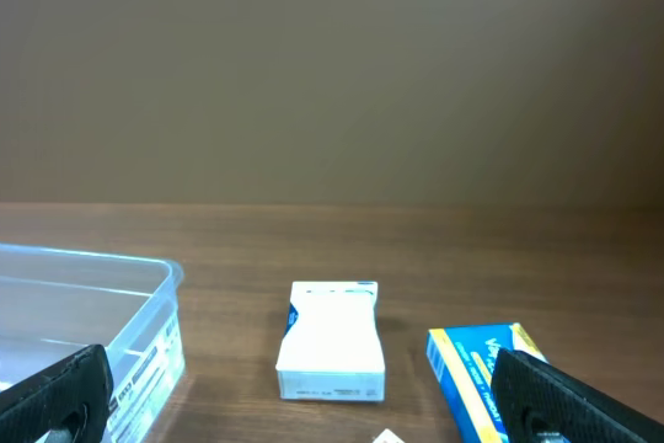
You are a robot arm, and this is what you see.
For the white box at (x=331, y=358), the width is 7 cm.
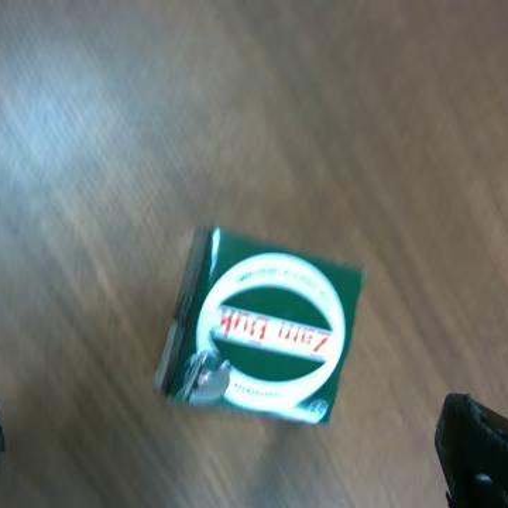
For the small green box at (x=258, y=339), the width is 7 cm.
